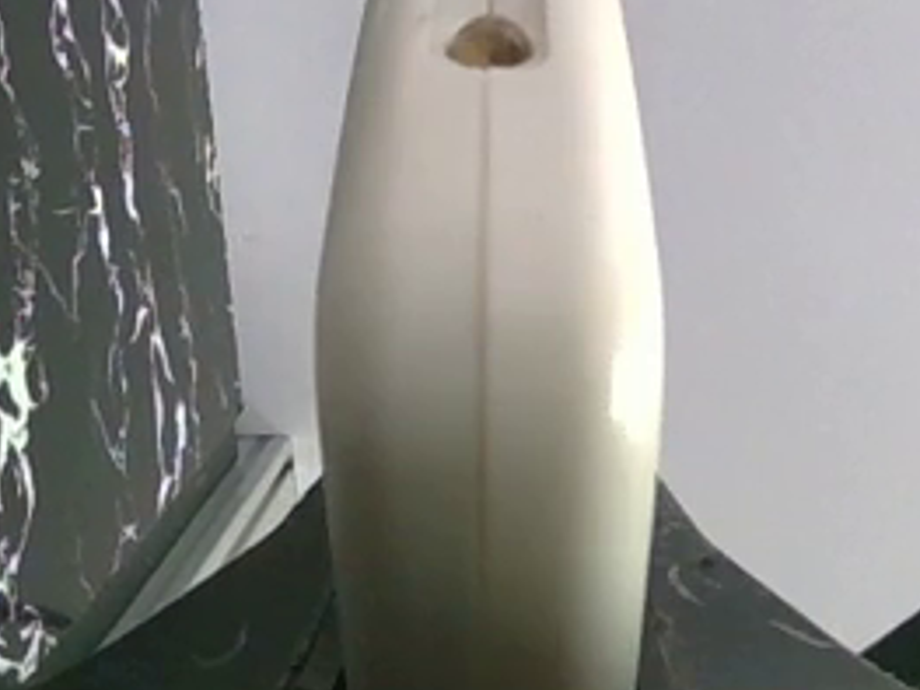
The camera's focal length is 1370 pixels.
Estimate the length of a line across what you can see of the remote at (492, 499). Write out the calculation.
Actual span ~ 1.7 cm
Edge pixels: (327, 499), (652, 499)
Span in the image = 652 - 327 = 325 px
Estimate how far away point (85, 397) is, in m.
0.494
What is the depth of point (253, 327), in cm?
74.6
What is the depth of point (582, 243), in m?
0.068
